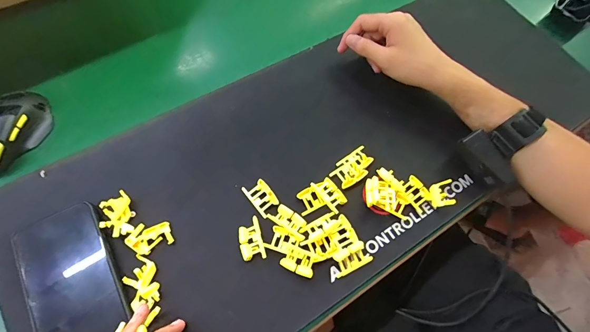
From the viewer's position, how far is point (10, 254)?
0.32 meters

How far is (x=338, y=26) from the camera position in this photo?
1.38 meters

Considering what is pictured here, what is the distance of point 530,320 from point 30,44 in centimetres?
94.0

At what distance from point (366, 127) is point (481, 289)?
0.893 feet

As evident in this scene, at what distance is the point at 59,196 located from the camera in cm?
34.5

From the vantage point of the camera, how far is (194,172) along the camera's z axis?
0.38m

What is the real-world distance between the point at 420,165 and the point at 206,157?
0.901 feet

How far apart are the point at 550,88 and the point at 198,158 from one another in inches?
26.48

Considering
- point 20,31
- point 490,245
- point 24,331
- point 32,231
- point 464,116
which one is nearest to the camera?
point 24,331

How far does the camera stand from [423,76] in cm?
39.7

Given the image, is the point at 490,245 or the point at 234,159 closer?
the point at 234,159

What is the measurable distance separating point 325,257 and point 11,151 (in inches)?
14.94

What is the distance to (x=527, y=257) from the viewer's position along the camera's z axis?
3.726 ft

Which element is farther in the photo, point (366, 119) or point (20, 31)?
point (20, 31)

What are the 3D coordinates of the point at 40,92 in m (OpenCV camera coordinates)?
(-0.331, -0.096, 0.416)

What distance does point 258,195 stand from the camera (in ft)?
1.21

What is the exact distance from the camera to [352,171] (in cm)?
38.4

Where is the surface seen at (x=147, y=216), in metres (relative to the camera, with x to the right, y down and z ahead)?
(-0.163, 0.056, 0.352)

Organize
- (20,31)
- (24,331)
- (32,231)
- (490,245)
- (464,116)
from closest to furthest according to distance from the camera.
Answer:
(24,331) → (32,231) → (464,116) → (20,31) → (490,245)

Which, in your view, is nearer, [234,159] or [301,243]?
[301,243]

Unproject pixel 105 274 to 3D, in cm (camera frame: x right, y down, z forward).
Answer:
(-19.1, 11.0, 32.2)

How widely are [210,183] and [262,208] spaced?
6.8 centimetres

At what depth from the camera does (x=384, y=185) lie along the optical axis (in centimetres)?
37.5
